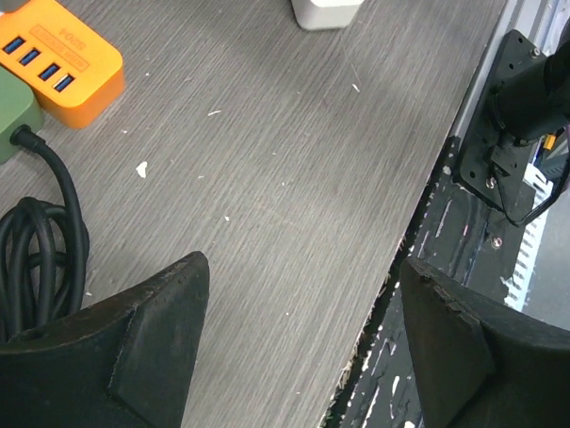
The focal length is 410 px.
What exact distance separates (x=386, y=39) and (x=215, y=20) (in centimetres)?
15.5

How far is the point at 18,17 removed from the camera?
0.765 ft

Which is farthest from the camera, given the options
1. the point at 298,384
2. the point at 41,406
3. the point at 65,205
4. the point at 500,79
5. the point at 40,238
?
the point at 500,79

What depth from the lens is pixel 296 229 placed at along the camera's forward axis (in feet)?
0.97

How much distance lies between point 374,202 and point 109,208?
192mm

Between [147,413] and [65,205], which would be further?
[65,205]

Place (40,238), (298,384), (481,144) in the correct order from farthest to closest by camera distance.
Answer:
1. (481,144)
2. (298,384)
3. (40,238)

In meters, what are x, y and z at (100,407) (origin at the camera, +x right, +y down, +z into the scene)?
(-0.033, 0.035, 0.075)

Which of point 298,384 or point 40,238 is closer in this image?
point 40,238

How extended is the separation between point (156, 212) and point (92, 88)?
0.08m

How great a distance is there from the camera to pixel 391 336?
306mm

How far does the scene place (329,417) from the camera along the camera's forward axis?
28.0 cm

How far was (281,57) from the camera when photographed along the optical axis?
1.055 ft

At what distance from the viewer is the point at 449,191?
0.35 metres

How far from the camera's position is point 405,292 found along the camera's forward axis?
13.7 cm

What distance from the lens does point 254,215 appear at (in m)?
0.29

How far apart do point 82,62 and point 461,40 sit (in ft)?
1.13

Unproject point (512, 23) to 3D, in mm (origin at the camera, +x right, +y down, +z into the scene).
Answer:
(249, -209, 429)

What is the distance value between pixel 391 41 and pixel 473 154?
0.13m

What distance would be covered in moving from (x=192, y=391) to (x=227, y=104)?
195 mm

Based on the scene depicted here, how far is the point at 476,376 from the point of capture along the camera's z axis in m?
0.08

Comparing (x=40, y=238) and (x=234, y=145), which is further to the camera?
(x=234, y=145)

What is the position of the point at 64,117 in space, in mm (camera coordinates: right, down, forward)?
(-130, -57, 247)
